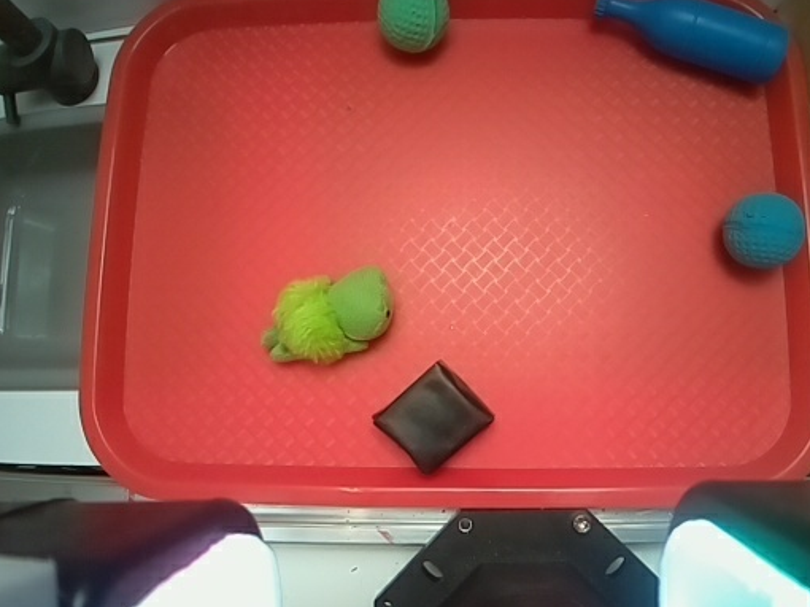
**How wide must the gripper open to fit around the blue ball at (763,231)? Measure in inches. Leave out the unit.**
1.6

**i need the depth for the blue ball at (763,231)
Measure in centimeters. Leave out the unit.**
26.1

